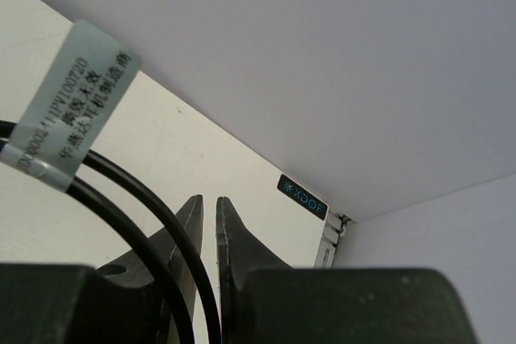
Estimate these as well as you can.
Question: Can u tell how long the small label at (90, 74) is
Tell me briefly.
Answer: A ruler laid along the small label at (90, 74) would read about 2.8 cm.

